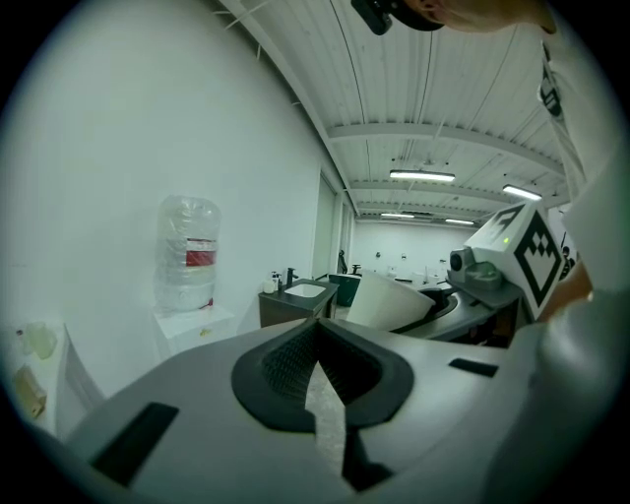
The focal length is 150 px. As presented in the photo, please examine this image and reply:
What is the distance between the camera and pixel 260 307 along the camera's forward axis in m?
1.135

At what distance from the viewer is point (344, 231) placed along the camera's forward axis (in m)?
4.345

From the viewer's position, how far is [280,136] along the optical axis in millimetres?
1131

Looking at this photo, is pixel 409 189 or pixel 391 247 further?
pixel 391 247

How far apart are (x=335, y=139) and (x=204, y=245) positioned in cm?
216.4

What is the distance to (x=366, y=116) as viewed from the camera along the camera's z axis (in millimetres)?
1487

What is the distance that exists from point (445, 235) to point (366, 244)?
287.5 cm

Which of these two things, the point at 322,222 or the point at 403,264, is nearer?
the point at 322,222

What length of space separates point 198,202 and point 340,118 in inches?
83.08

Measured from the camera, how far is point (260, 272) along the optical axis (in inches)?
44.34

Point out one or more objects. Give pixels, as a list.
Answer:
- white water dispenser (188, 271)
- cup (389, 300)

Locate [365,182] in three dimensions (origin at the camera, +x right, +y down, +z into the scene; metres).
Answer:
(1.231, -1.683, 3.407)

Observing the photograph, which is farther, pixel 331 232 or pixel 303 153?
pixel 331 232

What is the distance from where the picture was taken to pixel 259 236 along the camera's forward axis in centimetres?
107.9

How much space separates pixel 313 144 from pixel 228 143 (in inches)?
57.36

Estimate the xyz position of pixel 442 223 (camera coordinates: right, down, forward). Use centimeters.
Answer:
(436.8, -90.8, 419.3)

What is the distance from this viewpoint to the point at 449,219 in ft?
13.041

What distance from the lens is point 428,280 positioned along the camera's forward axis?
4.472 metres
